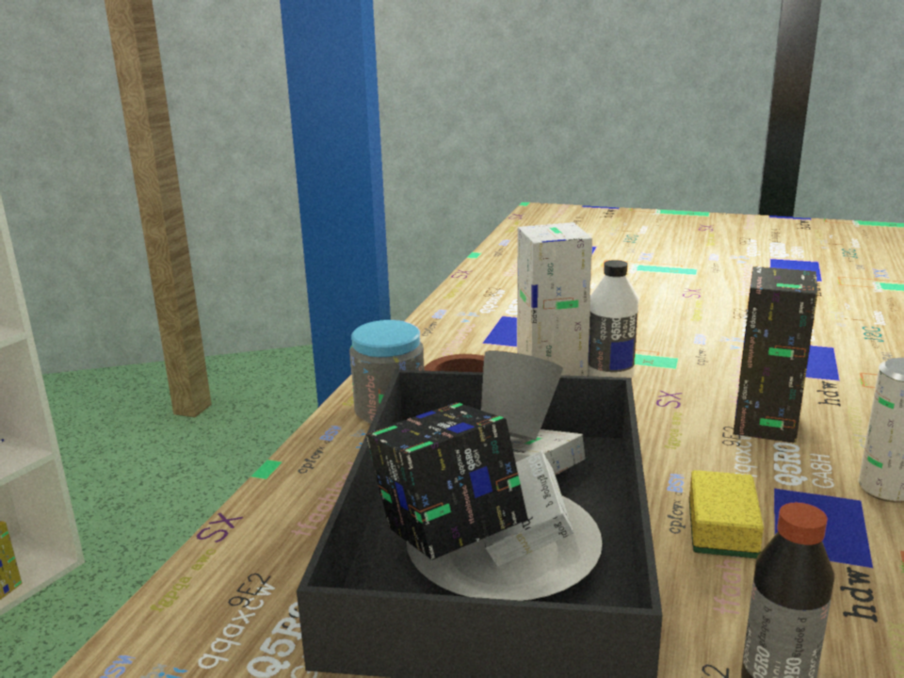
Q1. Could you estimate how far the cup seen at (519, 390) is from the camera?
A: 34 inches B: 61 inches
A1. A

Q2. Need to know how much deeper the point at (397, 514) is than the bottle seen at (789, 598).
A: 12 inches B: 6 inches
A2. B

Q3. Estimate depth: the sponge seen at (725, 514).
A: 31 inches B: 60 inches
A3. A

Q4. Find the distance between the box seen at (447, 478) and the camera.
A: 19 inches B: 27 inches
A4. B

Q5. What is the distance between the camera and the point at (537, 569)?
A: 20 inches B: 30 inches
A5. B

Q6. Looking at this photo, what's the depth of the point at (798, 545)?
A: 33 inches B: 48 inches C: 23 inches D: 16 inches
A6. C

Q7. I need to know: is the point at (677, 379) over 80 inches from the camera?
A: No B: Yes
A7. A

